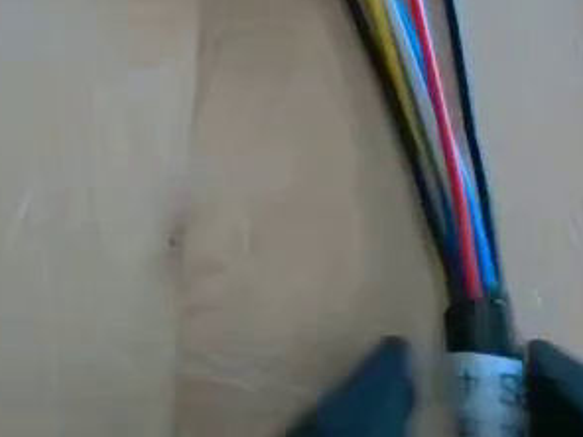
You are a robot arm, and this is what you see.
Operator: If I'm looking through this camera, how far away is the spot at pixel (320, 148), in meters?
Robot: Depth: 0.120 meters.
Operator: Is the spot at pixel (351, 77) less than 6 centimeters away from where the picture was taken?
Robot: no
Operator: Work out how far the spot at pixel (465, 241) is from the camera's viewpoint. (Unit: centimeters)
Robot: I'd say 11.1 centimeters.
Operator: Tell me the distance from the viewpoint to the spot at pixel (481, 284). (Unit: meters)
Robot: I'd say 0.108 meters.
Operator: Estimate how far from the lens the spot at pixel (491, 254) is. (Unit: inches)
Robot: Maybe 4.4 inches.
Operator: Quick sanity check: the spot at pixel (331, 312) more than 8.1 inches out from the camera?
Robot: no
